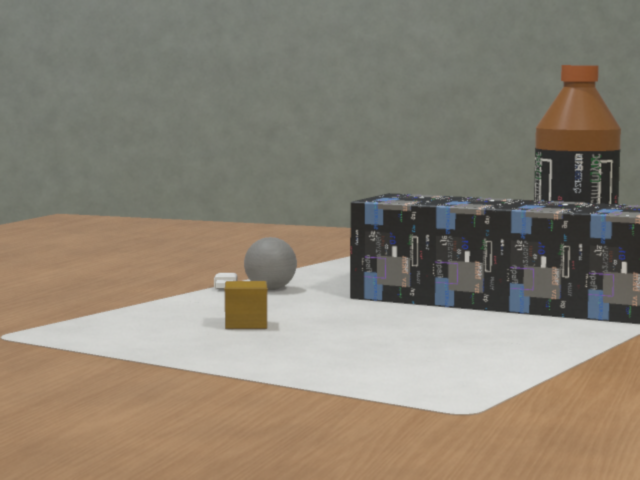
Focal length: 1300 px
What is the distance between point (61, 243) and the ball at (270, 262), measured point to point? 13.8 in
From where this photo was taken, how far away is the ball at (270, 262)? 37.7 in
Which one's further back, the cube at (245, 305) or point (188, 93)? point (188, 93)
